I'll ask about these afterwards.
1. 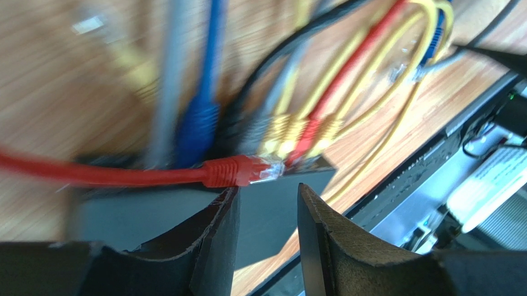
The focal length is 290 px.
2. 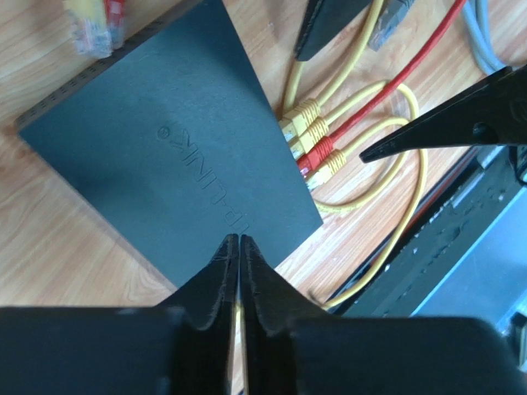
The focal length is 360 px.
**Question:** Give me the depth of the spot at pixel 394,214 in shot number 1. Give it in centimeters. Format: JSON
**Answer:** {"result_cm": 55.3}

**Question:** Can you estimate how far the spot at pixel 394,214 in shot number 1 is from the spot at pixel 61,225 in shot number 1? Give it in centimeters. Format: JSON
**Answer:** {"result_cm": 54.7}

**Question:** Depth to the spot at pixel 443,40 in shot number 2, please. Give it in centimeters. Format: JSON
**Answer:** {"result_cm": 28.6}

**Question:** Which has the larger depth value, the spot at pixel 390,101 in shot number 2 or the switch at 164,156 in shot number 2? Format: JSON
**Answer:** {"result": "spot at pixel 390,101 in shot number 2"}

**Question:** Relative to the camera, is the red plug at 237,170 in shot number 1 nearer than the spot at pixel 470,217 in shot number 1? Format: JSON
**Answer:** {"result": true}

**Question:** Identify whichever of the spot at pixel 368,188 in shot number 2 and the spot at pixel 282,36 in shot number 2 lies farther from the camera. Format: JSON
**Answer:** {"result": "spot at pixel 368,188 in shot number 2"}

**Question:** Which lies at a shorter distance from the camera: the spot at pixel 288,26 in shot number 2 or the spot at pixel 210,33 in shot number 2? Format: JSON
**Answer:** {"result": "spot at pixel 210,33 in shot number 2"}

